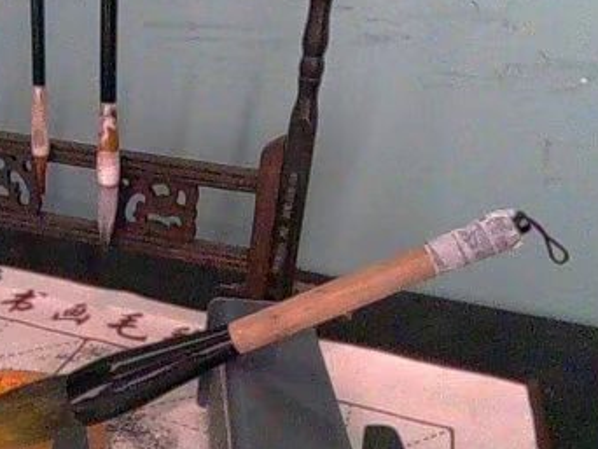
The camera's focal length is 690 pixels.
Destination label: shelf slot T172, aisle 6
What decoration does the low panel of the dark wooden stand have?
It has carved, curling openwork cut through the wood.
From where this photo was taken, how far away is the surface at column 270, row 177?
355 millimeters
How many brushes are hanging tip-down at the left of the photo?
Two brushes are hanging there.
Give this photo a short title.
Calligraphy brushes and wooden stand
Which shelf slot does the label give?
T172
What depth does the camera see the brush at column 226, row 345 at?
274 millimeters
